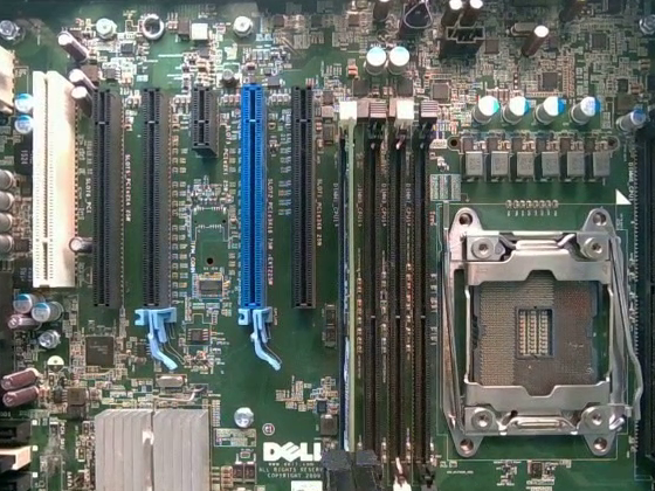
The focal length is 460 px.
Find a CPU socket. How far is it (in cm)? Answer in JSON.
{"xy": [536, 347], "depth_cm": 19.1}
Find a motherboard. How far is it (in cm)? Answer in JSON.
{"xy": [289, 233], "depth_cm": 19.4}
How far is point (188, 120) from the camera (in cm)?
19.5
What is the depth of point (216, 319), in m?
0.195
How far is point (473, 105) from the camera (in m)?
0.194
